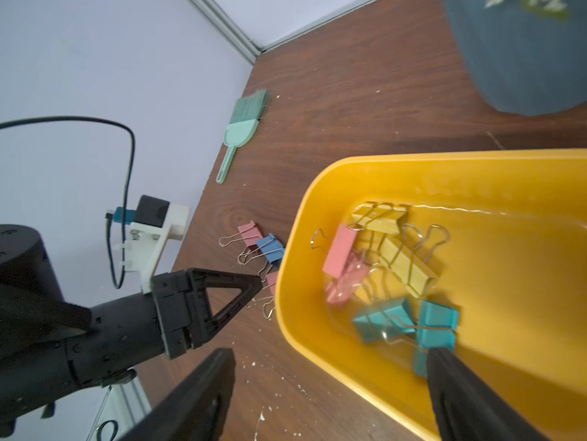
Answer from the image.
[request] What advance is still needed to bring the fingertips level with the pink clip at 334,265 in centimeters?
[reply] 15
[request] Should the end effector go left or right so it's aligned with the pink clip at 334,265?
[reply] right
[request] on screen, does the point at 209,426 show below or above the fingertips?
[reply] below
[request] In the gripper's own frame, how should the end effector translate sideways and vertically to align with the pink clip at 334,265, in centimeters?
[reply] 1 to the right and 7 down
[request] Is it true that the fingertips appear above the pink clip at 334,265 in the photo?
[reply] no
